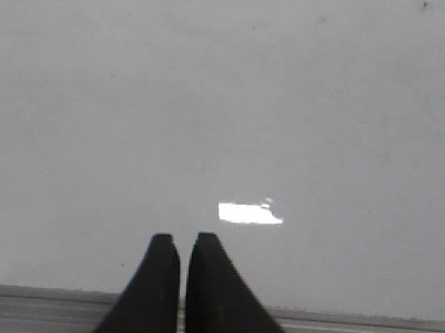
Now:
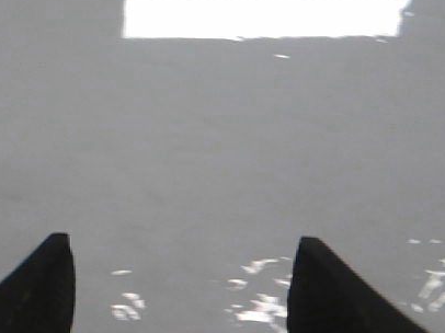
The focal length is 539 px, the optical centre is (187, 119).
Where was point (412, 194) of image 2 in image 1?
out of view
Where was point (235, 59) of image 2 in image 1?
out of view
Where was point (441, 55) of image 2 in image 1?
out of view
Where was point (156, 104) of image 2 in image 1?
out of view
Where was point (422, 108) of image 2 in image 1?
out of view
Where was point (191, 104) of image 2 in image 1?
out of view
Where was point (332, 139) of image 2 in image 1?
out of view
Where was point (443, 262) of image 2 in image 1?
out of view
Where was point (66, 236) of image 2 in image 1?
on the gripper
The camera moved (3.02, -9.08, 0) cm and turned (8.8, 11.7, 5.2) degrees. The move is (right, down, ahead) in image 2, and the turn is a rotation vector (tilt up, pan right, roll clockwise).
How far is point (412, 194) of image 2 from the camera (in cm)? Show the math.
In image 1: out of view, so can't triangulate
Estimated depth: about 19.5 cm
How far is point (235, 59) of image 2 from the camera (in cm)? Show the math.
In image 1: out of view, so can't triangulate
Estimated depth: about 19.2 cm
